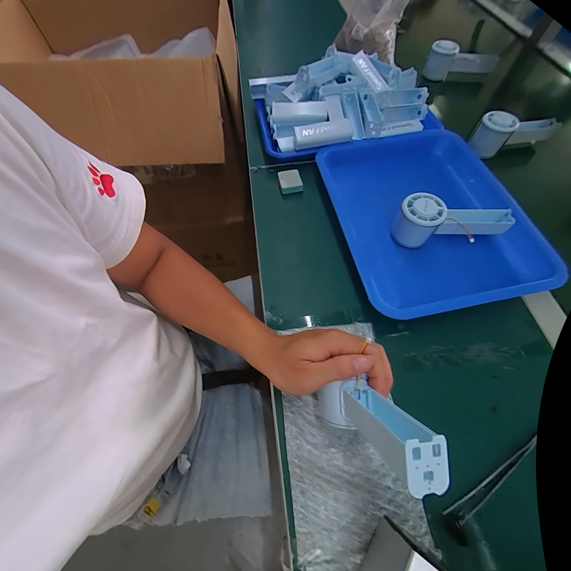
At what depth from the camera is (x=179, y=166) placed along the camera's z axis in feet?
1.808

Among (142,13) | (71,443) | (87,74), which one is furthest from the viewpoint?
(142,13)

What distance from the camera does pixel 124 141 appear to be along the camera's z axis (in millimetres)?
513

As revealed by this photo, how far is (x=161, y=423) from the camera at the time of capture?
11.14 inches

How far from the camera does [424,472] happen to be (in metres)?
0.148

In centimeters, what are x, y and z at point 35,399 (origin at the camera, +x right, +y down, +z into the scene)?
(-17.8, 8.1, 18.3)

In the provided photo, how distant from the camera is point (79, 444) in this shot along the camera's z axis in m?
0.219

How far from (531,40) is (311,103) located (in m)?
0.691

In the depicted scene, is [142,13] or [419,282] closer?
[419,282]

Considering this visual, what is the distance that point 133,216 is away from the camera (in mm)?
297

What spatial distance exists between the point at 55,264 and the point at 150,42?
1427 mm

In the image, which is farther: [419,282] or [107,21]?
[107,21]

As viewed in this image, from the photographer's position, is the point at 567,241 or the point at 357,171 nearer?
the point at 357,171

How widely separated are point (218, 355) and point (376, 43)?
2.796ft

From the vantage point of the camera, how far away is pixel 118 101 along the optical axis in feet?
1.600

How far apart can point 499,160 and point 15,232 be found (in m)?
0.767

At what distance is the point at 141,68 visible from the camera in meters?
0.472

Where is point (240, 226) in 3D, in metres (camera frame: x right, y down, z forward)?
(-0.151, -0.199, 0.874)

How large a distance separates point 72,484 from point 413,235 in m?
0.452

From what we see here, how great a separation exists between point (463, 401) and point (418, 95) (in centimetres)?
57.3

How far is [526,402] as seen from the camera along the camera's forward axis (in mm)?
289

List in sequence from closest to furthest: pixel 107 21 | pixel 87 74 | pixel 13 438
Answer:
pixel 13 438 < pixel 87 74 < pixel 107 21

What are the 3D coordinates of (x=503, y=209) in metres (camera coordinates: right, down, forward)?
(0.308, -0.108, 0.365)
